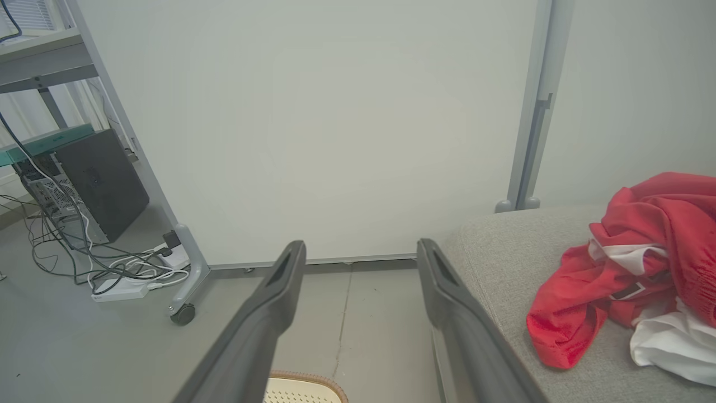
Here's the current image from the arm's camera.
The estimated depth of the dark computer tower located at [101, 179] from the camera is 131.7 centimetres.
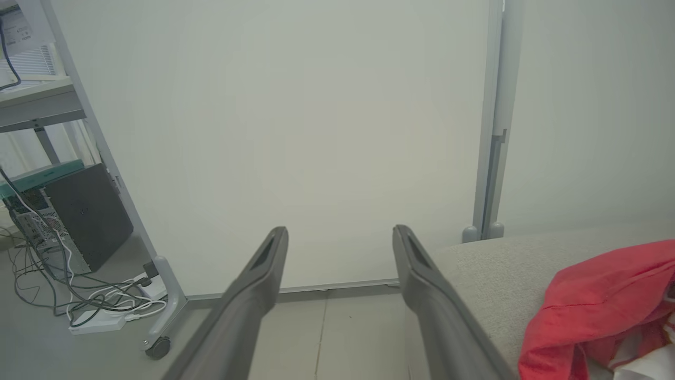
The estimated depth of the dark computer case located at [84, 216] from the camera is 127.0 centimetres.
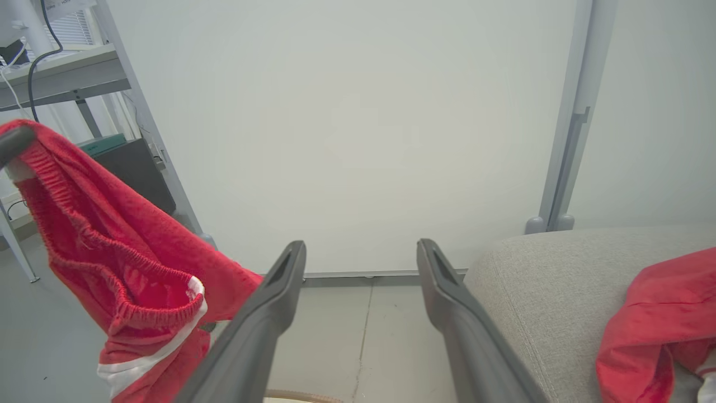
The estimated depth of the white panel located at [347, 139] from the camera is 65.9 centimetres.
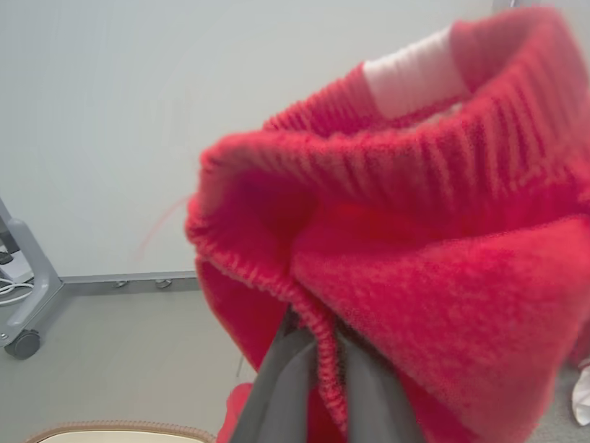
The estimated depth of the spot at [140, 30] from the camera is 60.2 centimetres.
